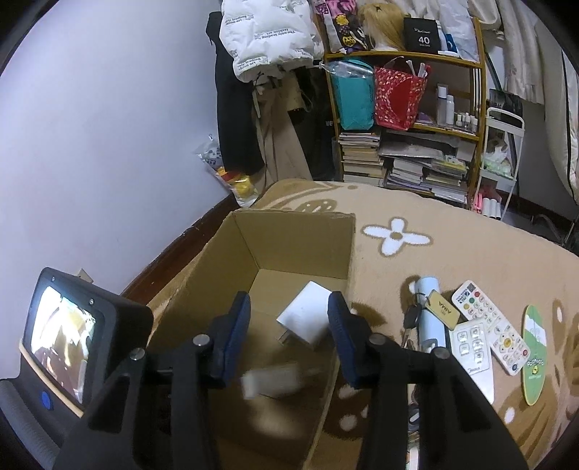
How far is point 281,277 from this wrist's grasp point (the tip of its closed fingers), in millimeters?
176

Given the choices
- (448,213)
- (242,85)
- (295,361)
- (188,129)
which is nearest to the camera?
(295,361)

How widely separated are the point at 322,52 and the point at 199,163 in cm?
79.3

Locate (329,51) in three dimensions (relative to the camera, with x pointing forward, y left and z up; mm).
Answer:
(679, -167, 794)

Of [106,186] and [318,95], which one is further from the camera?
[318,95]

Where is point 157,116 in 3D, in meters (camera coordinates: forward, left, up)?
(0.765, 0.599, 0.559)

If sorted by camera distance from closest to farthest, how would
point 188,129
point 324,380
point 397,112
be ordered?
point 324,380, point 397,112, point 188,129

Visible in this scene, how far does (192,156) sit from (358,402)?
1.143 m

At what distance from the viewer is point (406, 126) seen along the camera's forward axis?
2.336 ft

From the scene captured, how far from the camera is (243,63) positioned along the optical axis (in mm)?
535

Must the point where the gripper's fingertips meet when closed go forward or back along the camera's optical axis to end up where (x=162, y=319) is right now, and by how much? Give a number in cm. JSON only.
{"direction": "forward", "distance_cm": 3.2}

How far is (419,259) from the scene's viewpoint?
27.8 centimetres

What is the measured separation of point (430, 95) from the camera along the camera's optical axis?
0.708 m

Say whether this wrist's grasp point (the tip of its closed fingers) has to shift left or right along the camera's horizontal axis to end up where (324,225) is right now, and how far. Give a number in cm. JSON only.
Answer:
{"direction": "right", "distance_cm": 3.4}

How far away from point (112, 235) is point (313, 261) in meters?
0.960

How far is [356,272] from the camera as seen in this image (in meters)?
0.289

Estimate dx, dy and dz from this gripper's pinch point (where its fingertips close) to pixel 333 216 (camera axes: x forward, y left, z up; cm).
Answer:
(8.6, -4.1, 6.0)

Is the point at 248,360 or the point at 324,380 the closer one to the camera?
the point at 324,380

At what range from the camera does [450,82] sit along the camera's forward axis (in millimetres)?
639

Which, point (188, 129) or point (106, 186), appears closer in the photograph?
point (106, 186)

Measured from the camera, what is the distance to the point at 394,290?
254mm

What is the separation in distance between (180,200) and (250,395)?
1.042 metres

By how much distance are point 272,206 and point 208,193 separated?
80.3 cm

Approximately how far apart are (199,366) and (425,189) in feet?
3.613

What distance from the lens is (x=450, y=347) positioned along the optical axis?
172 millimetres

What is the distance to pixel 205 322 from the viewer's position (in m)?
0.214

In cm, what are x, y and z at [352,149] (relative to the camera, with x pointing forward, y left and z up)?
(93.8, -28.6, 41.6)
